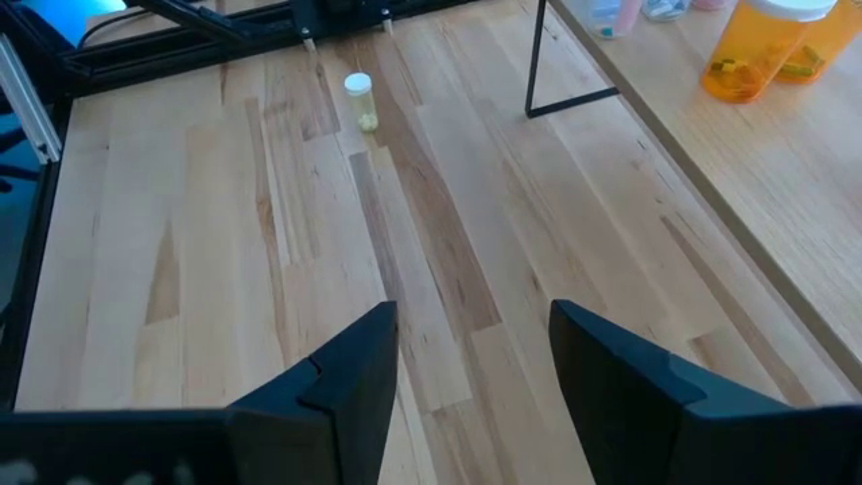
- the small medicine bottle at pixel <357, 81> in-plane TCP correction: Left 96 millimeters, then up 56 millimeters
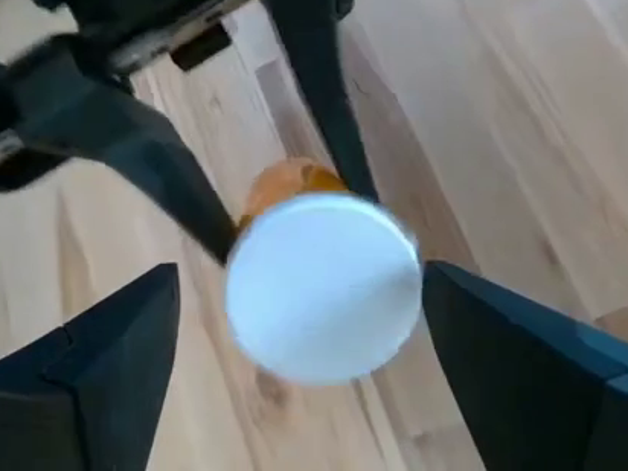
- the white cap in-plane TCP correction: Right 2 millimeters, then up 7 millimeters
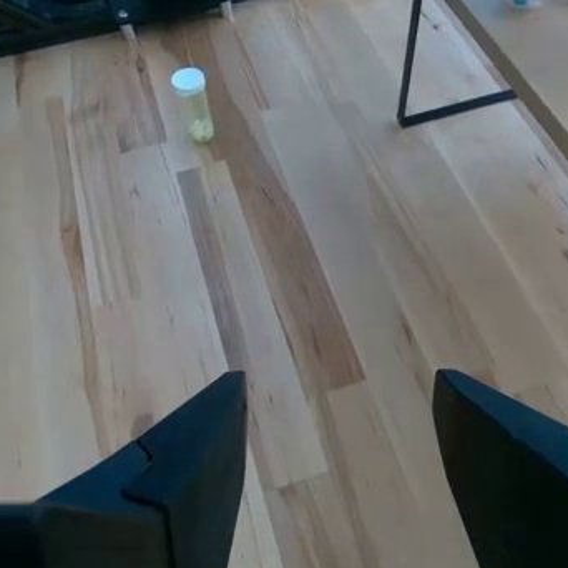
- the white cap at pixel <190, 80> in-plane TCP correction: Left 99 millimeters, then up 72 millimeters
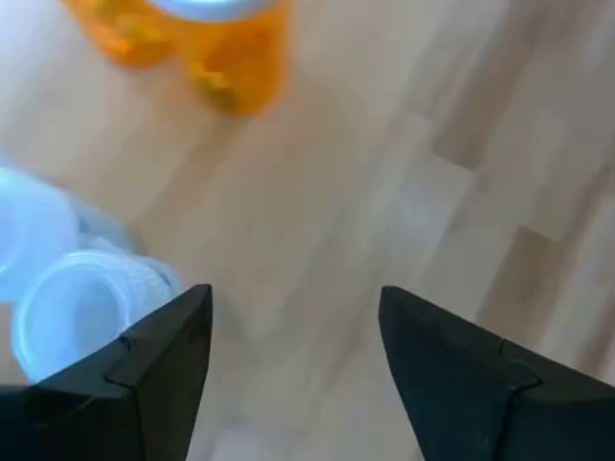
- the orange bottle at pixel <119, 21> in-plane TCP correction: Left 65 millimeters, then up 78 millimeters
